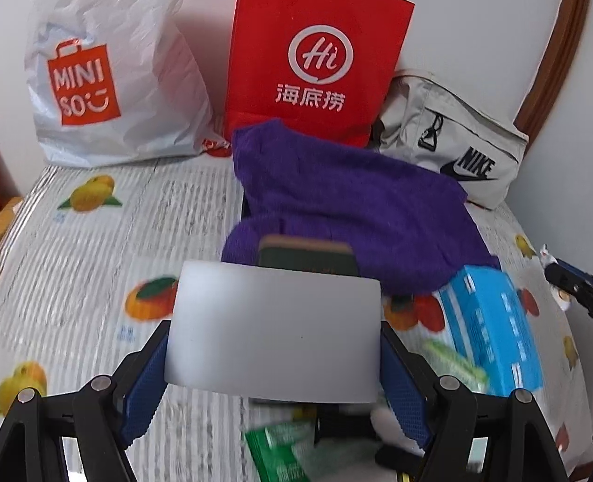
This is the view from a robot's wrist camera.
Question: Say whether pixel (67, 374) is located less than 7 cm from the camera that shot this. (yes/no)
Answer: No

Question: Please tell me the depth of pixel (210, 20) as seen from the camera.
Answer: 32.8 cm

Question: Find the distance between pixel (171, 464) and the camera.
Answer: 14.4 cm

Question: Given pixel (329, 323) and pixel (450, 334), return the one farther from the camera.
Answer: Pixel (450, 334)

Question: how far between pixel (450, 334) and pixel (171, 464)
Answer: 29.9 cm

